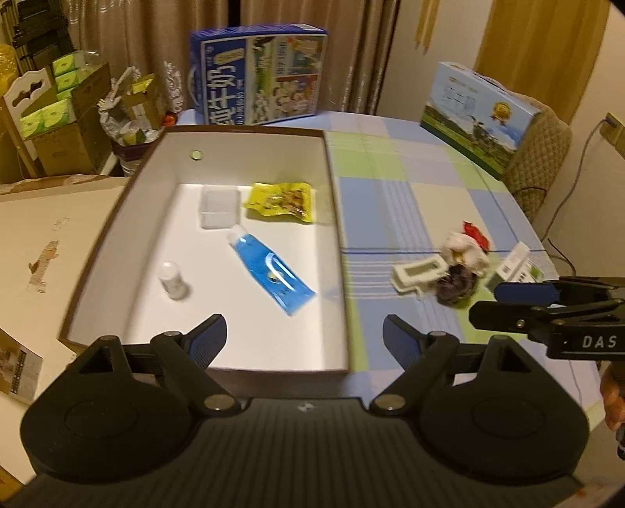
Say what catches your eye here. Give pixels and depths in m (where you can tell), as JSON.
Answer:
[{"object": "white label card", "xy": [417, 272], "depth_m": 0.373}, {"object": "blue milk carton box", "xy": [260, 74], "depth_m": 0.507}, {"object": "blue tube", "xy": [274, 274], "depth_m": 0.360}, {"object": "small white bottle", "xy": [172, 278], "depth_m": 0.299}, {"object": "clear plastic case", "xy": [219, 205]}, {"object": "beige board", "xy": [43, 235]}]

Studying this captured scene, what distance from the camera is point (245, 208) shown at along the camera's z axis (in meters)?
0.440

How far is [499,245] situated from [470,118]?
0.338 meters

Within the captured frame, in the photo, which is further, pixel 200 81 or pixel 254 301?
pixel 200 81

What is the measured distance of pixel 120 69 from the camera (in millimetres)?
1172

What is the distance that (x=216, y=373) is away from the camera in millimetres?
186

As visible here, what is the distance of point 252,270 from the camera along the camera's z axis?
358 mm

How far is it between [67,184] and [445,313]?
1.266m

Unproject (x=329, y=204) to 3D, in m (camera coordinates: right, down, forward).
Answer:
(0.026, -0.049, 0.326)

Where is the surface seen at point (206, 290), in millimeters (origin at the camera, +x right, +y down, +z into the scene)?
(-125, 54, 346)

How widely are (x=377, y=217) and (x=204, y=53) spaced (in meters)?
0.426

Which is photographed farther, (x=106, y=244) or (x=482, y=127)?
(x=482, y=127)

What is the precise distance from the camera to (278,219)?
0.435 metres

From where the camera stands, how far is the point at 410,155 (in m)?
0.601

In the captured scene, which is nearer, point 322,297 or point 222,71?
point 322,297

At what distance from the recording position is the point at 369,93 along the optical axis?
1411mm

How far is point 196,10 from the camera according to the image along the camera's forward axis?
996 mm

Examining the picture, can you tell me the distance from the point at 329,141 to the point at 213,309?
435 mm
